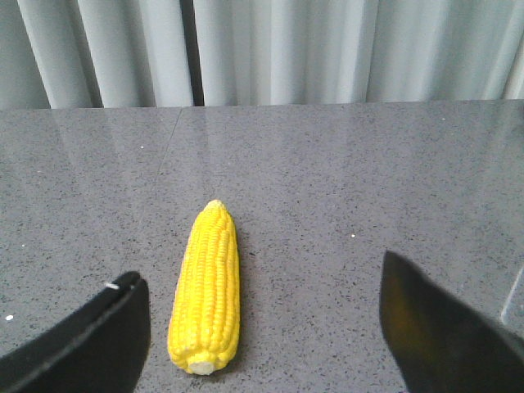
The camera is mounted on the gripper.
Compute the depth of the corn in camera coordinates. Measure in inches. Format: JSON
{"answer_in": 11.9}

Which direction and how far sideways to align the fingertips with the corn, in inches? Format: JSON Count right as positive.
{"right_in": -1.6}

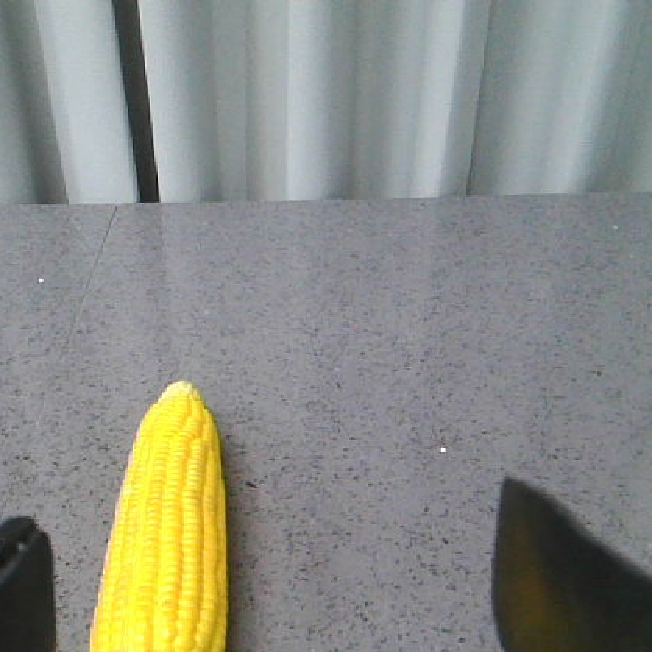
Compute the depth of the corn in camera coordinates. Measure in inches. Format: JSON
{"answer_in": 11.9}

Which direction and how far sideways to align the fingertips with the corn, in inches? Format: JSON Count right as positive.
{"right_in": -1.6}

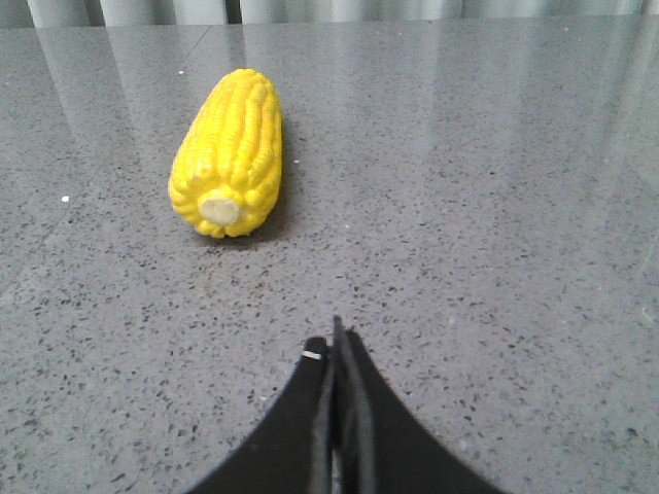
Compute the depth of the corn in camera coordinates. Measure in inches. Format: JSON
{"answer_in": 8.9}

Which direction and how far sideways to align the fingertips with the corn, in inches? Format: JSON Use signs: + is right.
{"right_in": -1.8}

